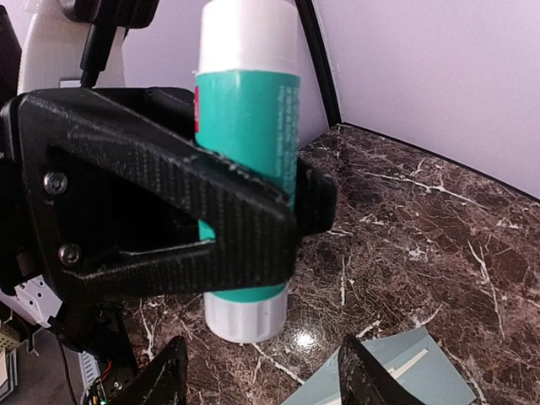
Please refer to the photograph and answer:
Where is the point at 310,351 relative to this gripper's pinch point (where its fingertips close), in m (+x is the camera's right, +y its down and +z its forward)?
(0.064, 0.147, 0.257)

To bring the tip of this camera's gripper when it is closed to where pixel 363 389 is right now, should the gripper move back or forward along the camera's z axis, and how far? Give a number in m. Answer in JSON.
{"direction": "back", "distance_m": 0.027}

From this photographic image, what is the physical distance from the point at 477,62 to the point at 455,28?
7.2 centimetres

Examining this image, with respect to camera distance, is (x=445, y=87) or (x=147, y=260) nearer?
(x=147, y=260)

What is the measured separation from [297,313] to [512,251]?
35.8cm

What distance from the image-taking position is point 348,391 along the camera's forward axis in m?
0.079

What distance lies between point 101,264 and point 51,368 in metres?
0.626

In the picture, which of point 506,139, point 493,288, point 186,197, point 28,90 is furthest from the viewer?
point 506,139

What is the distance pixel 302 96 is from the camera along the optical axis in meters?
0.709

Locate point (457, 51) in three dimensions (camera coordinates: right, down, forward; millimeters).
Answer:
(349, -271, 385)

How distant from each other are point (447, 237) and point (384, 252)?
0.112 meters

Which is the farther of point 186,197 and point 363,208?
point 363,208

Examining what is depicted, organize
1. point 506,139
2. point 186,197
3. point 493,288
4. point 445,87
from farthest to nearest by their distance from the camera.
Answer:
point 445,87, point 506,139, point 493,288, point 186,197

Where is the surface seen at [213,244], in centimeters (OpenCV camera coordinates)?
(-0.9, 0.8, 5.5)

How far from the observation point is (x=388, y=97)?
1.947 ft

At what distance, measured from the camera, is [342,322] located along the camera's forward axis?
368 millimetres

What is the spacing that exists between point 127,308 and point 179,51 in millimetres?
516

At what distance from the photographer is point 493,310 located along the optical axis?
288 millimetres

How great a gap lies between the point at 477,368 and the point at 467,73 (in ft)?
1.559

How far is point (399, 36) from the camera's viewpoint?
46.9 centimetres

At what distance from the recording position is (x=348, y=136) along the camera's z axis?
2.276ft

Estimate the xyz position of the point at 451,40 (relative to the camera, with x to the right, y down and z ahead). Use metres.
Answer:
(0.338, -0.290, 0.381)

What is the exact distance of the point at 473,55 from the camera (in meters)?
0.365

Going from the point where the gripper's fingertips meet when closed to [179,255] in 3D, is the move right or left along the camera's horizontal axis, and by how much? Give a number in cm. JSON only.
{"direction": "left", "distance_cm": 1.8}

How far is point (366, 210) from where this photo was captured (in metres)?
0.502

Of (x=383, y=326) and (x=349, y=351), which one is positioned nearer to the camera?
(x=349, y=351)

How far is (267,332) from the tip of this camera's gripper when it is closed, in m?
0.029
